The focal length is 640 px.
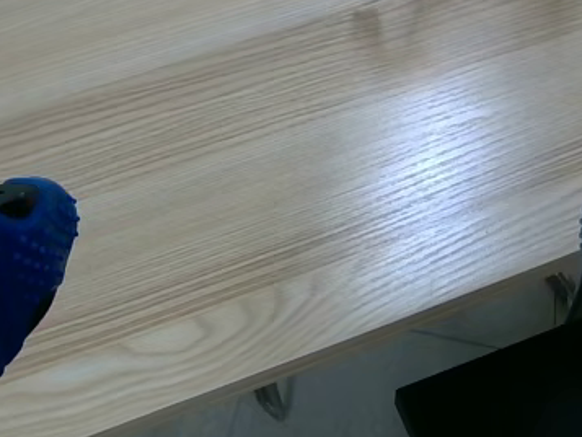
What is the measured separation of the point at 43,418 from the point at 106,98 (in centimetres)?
18.5

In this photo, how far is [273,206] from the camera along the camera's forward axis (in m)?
0.322

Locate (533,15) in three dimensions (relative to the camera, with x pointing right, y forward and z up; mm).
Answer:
(145, 378, 121)

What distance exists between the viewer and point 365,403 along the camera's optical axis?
0.962 metres

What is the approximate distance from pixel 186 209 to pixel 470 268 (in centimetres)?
14.1

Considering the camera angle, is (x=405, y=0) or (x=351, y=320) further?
(x=405, y=0)

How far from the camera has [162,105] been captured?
367 mm

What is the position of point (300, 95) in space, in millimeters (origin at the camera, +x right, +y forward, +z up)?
(5, 361, 70)

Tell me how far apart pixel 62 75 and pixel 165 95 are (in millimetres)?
71

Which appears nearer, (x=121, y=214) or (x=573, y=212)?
(x=573, y=212)

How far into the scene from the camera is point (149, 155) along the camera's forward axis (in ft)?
1.142

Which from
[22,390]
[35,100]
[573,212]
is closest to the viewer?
[22,390]

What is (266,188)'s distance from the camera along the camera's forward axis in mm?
329

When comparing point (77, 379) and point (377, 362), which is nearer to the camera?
point (77, 379)

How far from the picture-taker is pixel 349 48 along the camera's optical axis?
1.238 ft

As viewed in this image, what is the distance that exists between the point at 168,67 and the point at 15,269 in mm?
306

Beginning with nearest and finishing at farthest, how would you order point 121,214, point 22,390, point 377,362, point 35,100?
point 22,390 < point 121,214 < point 35,100 < point 377,362

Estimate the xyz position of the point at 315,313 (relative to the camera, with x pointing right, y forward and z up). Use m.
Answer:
(0.011, 0.290, -0.042)

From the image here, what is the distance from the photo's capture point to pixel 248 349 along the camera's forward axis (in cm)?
28.4

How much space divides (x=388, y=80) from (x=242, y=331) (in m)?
0.166

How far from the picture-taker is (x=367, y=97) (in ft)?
1.167

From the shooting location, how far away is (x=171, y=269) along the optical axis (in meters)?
0.309
